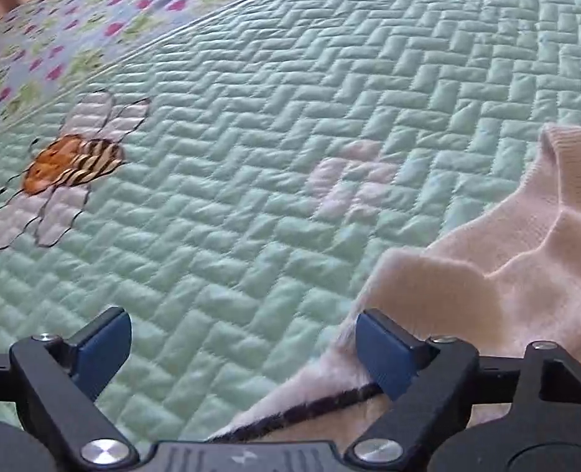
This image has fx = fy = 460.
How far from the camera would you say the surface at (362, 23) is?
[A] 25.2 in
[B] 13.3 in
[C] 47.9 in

[B] 13.3 in

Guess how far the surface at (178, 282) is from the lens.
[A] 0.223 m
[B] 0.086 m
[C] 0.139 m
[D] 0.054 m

[A] 0.223 m

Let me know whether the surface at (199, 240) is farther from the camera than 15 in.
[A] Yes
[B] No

[B] No

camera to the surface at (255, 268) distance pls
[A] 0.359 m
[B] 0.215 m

[B] 0.215 m

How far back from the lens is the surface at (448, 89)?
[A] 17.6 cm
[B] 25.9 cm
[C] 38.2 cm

[B] 25.9 cm

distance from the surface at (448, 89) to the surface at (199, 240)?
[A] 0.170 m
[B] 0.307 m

[A] 0.170 m

